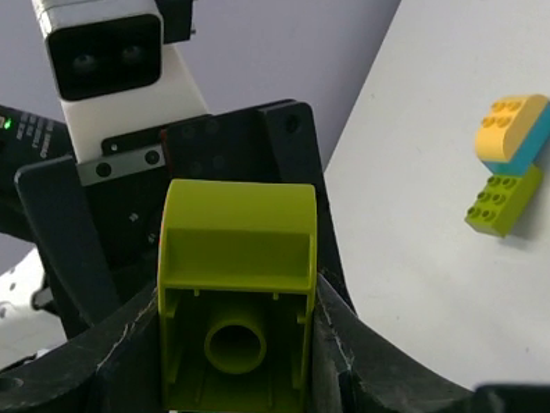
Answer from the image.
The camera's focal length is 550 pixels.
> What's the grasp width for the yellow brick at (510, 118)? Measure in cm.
~3.7 cm.
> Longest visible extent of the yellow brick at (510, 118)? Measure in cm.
~5.9 cm.
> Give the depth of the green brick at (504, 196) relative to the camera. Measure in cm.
~44.0 cm.
